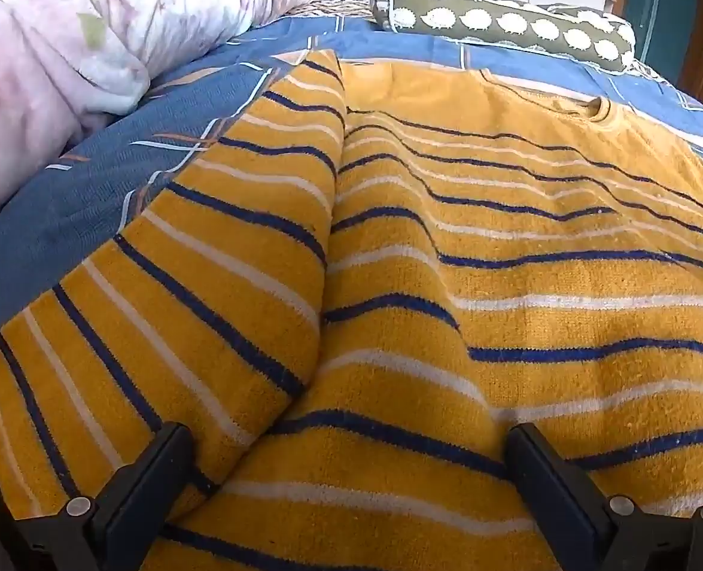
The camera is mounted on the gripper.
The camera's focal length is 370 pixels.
Where in the image can you see the yellow sweater? Not visible? Then just say "absent".
(535, 254)
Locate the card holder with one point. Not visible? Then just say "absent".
absent
depth of the blue patterned sheet seen at (74, 206)
Measure in centimeters. Just the number. Not visible? Then just say "absent".
17.8
